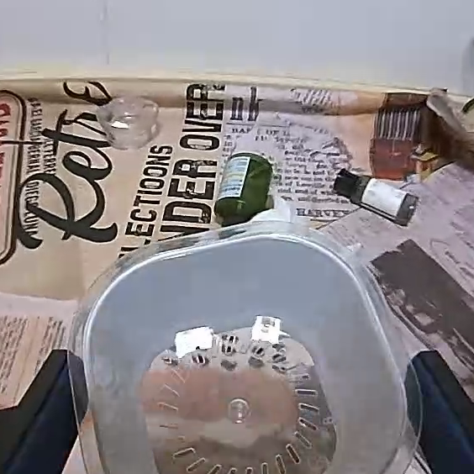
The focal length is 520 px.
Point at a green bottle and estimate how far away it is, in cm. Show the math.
Pixel: (246, 189)
Edge pixels: (219, 188), (271, 191)
Span in the image = √((271 - 219)² + (191 - 188)²) = 52 px
Actual span ≈ 4.1 cm
Distance from the camera = focal length × actual span / span in the image = 520 × 4.1 / 52 = 41.0 cm
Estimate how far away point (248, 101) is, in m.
0.55
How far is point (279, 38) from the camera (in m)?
0.52
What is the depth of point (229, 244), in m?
0.12
